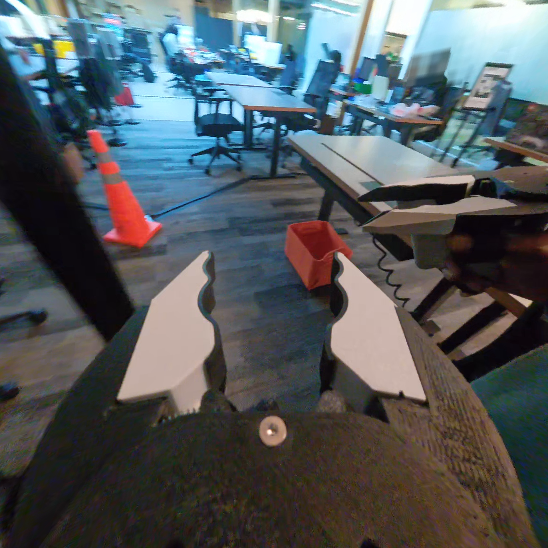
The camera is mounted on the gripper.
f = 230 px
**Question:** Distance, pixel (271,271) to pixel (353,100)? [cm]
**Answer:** My estimate is 336.5 centimeters.

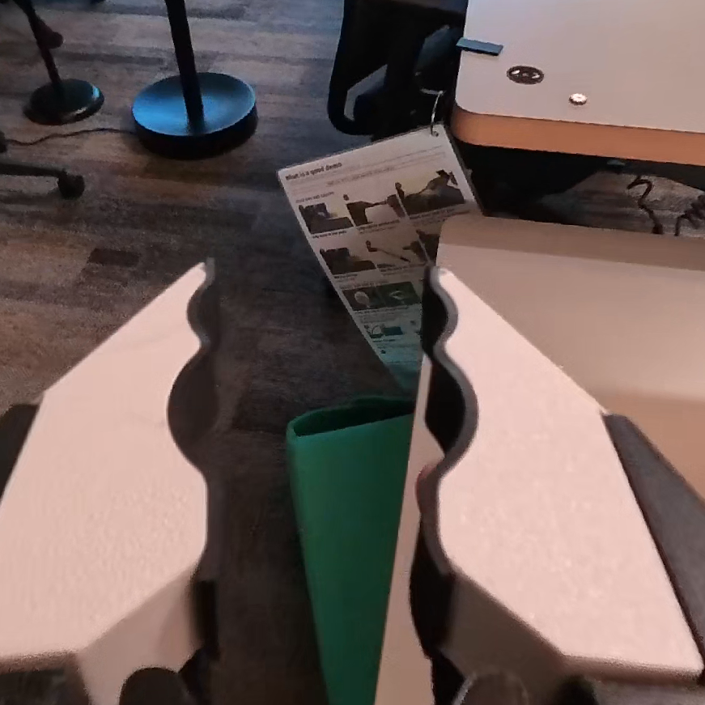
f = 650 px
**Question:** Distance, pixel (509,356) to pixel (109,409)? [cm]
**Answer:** My estimate is 6.1 centimeters.

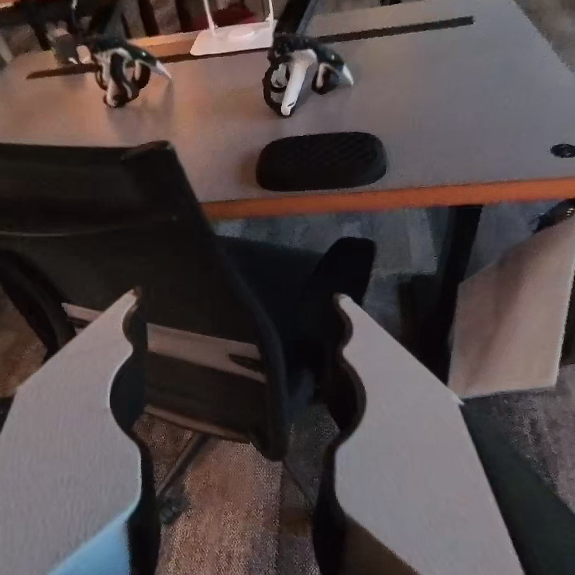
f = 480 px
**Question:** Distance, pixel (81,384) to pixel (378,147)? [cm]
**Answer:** My estimate is 69.6 centimeters.

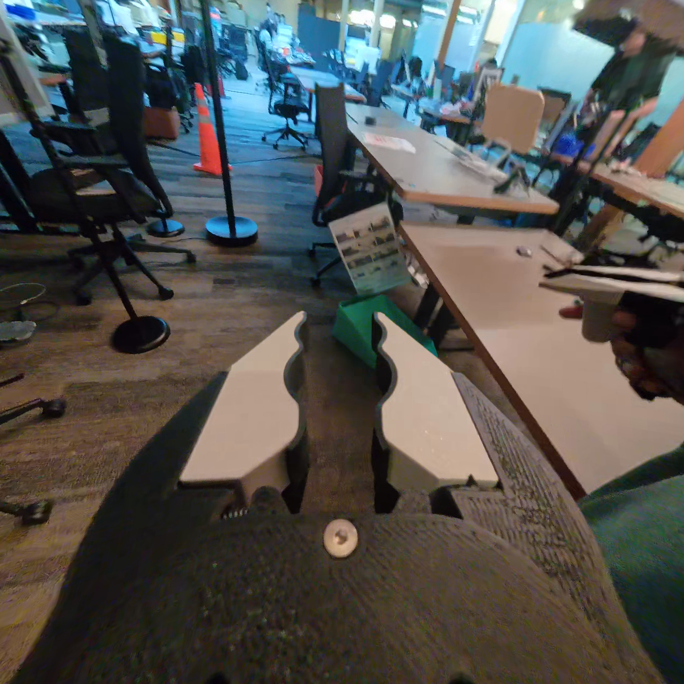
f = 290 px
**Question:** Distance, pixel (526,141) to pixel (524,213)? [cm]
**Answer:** My estimate is 153.5 centimeters.

